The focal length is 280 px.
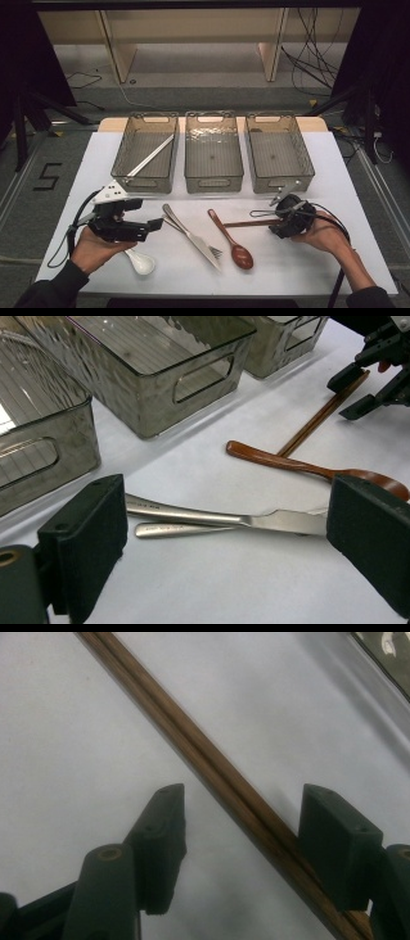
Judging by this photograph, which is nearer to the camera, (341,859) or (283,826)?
(341,859)

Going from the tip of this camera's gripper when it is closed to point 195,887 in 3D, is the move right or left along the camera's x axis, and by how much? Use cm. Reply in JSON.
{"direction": "left", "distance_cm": 1.8}

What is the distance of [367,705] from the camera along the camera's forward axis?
12.2cm

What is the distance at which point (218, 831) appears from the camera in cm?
11.2

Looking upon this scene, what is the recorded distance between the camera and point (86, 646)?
11.8 centimetres

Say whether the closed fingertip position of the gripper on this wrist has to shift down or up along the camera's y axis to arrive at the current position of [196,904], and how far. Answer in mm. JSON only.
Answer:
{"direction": "down", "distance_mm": 39}

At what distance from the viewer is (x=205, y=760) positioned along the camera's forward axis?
0.373 feet

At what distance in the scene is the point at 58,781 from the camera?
0.11 meters

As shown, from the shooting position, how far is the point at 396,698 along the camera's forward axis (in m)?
0.12

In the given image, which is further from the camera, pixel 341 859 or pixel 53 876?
pixel 53 876

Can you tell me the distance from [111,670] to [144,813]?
0.07 metres

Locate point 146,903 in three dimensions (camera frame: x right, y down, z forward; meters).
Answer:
(-0.013, 0.027, 0.065)

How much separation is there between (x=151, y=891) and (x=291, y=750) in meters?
0.08

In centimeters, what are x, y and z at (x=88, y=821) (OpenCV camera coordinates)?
(-4.5, 1.4, 11.0)

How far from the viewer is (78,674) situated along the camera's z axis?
0.12m

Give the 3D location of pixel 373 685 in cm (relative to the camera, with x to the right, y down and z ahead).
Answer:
(7.7, -4.6, 12.4)

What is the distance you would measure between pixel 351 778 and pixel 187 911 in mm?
88

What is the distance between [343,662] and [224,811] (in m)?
0.09

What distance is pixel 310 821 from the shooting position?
8.3cm

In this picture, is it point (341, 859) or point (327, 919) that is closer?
point (341, 859)

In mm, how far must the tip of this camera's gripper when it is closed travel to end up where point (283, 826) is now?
20

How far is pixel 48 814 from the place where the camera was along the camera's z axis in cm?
11.0

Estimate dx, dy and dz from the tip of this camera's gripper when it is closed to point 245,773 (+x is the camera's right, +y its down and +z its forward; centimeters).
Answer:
(0.3, -1.2, 0.4)
